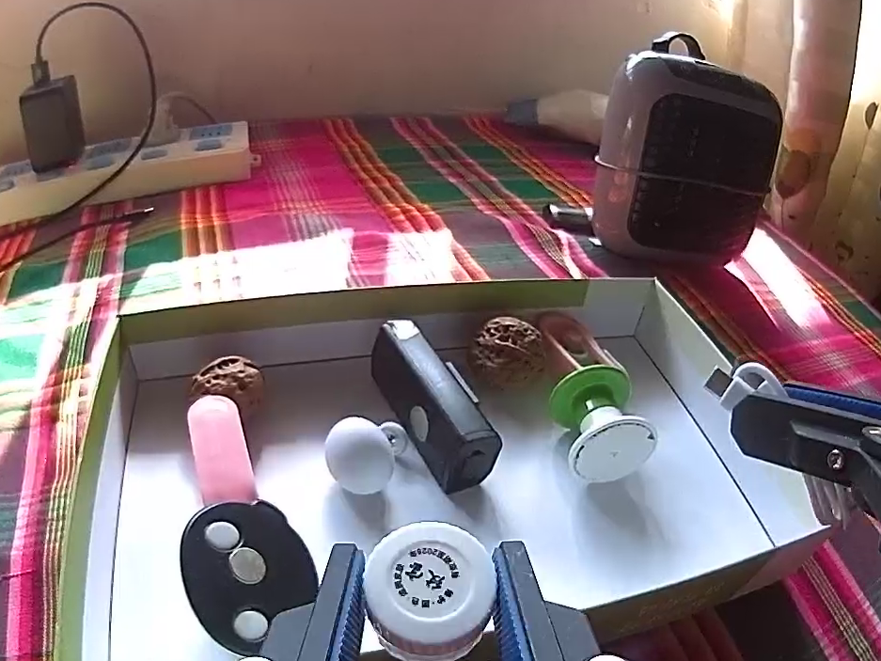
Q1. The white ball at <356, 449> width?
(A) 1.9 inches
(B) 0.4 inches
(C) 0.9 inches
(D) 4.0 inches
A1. (C)

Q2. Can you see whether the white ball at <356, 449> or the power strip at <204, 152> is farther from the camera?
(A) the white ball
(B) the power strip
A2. (B)

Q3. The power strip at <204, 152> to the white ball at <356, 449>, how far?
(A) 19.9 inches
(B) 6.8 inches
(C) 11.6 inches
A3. (C)

